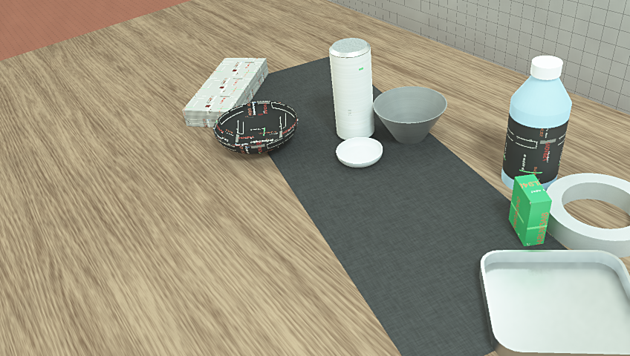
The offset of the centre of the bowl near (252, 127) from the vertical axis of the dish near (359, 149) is 0.152 m.
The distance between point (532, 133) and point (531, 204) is 0.093 m.
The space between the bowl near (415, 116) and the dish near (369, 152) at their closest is 0.022 m.
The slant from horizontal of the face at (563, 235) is 90 deg.
